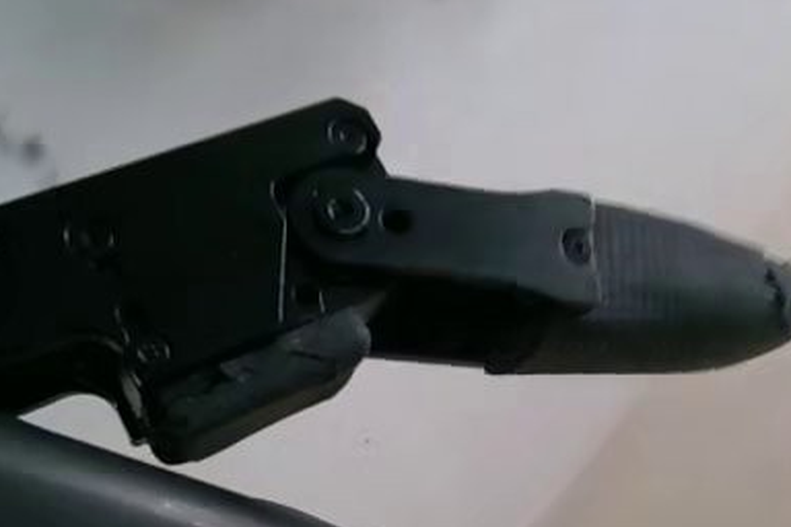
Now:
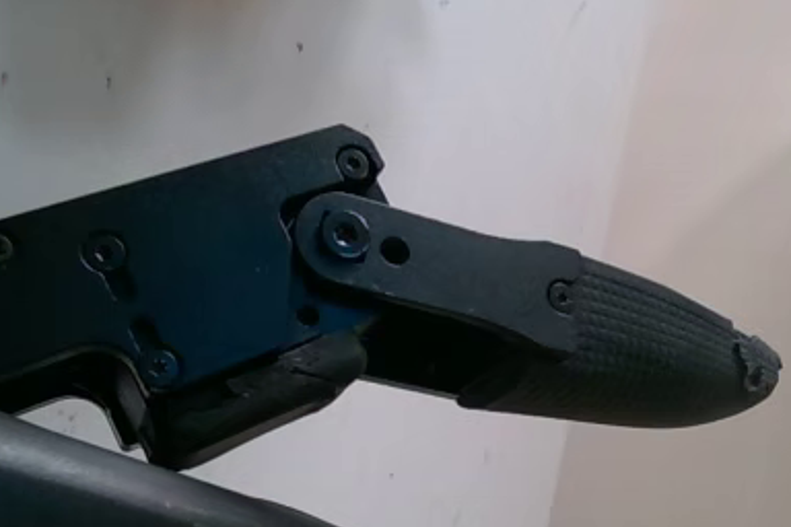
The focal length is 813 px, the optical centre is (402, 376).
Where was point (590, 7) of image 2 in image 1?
[762, 111]
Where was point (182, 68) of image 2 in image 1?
out of view
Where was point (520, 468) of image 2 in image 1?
[494, 517]
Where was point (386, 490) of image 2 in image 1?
[343, 474]
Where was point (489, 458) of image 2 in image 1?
[465, 492]
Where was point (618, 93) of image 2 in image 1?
[757, 208]
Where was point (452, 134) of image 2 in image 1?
[561, 168]
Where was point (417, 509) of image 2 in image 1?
[368, 506]
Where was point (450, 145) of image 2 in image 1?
[554, 177]
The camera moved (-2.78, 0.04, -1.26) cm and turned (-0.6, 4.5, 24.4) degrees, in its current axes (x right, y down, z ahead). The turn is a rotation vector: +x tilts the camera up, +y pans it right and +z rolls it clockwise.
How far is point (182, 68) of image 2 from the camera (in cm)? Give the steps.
Match in image 1: out of view, so can't triangulate
Estimated depth: about 24.5 cm
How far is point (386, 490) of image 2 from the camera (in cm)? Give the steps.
Match in image 1: (343, 474)
Lens distortion: small
Corrected for the turn = (343, 474) rotated by (0.6, -4.5, -24.4) degrees = (325, 495)
Disparity in x = 325 - 386 = -61 px
Pixels from centre = 325 - 402 = -77 px
Depth = (focal length * move right - pixels from centre * move ahead) / disparity = (813 * (-2.78) - (-77) * (-1.26)) / (-61) = (-2260.14 - 97.02) / (-61) = -2357.16 / (-61) = 38.6 cm
